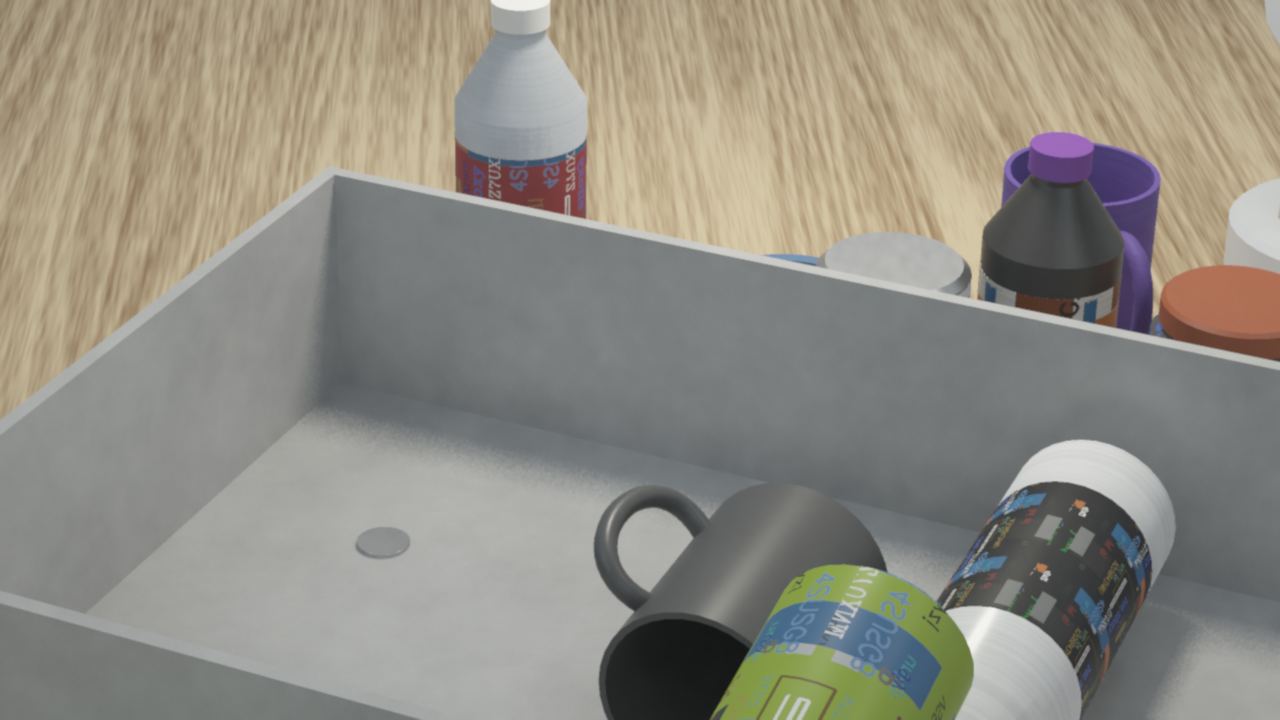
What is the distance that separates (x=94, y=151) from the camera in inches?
69.52

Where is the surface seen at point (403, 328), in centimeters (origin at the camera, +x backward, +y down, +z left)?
(-148.1, -1.6, 11.9)

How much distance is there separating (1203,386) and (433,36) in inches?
30.10

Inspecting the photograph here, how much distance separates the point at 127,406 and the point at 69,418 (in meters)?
0.047

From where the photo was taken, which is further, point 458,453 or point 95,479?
point 458,453

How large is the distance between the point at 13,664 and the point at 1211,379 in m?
0.536

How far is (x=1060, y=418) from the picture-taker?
1.350 m

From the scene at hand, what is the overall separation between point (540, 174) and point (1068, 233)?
27.8cm

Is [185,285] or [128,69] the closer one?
[185,285]

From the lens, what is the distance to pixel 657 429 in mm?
1445

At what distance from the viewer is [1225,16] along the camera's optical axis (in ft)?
6.526

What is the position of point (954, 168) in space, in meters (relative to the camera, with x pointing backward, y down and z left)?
(-1.765, -0.114, -0.188)

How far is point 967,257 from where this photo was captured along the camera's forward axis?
1659 mm

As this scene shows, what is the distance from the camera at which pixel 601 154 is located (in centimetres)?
177.4

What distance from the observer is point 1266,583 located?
4.408ft

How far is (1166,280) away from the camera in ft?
5.374

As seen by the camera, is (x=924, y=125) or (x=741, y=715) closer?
(x=741, y=715)
